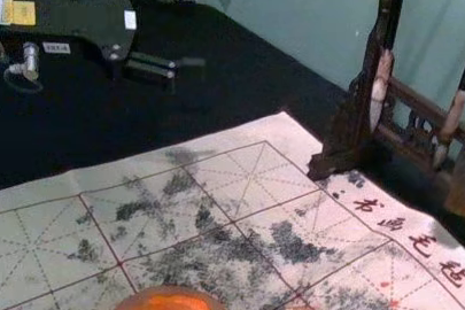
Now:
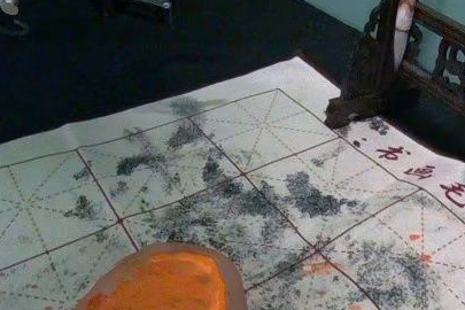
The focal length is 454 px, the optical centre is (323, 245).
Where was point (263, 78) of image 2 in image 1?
[252, 131]
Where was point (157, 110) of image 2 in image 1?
[154, 159]
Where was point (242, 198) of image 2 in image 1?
[231, 244]
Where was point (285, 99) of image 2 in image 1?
[271, 151]
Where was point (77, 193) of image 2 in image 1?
[79, 237]
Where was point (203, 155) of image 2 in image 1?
[196, 203]
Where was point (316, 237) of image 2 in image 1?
[297, 282]
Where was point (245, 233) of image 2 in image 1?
[233, 277]
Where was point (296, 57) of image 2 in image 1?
[283, 112]
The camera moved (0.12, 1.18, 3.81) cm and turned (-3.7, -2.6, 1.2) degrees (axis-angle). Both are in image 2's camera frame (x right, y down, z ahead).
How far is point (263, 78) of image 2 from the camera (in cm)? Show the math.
Match in image 1: (252, 131)
Lens distortion: small
With the camera's turn undone = (252, 131) rotated by (3.7, 2.6, -1.2) degrees = (269, 101)
Parallax in y = 101 - 78 = 23 px
Pixels from centre = 101 - 245 = -144 px
Depth = (focal length × move down - pixels from centre × move ahead) / parallax = (454 × 1.18 - (-144) × 3.81) / 23 = (535.72 - (-548.64)) / 23 = 1084.36 / 23 = 47.1 cm
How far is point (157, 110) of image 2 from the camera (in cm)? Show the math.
Match in image 1: (154, 159)
Lens distortion: small
With the camera's turn undone = (154, 159) rotated by (3.7, 2.6, -1.2) degrees = (173, 133)
Parallax in y = 133 - 110 = 23 px
Pixels from centre = 133 - 245 = -112 px
Depth = (focal length × move down - pixels from centre × move ahead) / parallax = (454 × 1.18 - (-112) × 3.81) / 23 = (535.72 - (-426.72)) / 23 = 962.44 / 23 = 41.8 cm
